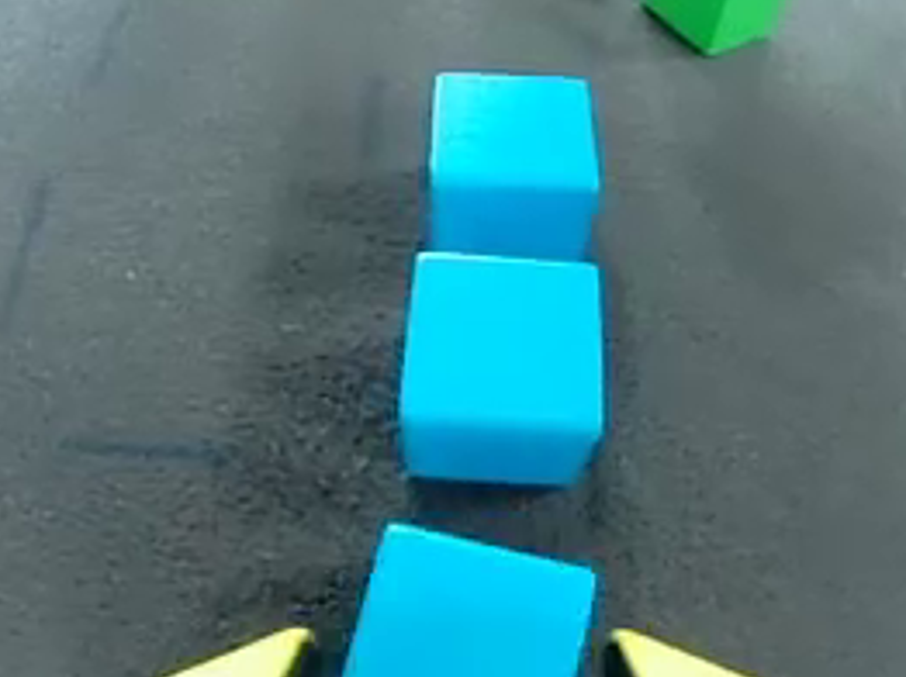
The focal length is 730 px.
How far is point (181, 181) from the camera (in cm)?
16.4
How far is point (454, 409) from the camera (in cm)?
10.8
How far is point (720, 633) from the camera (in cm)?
12.1
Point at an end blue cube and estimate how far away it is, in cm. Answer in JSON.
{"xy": [513, 177], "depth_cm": 12.8}
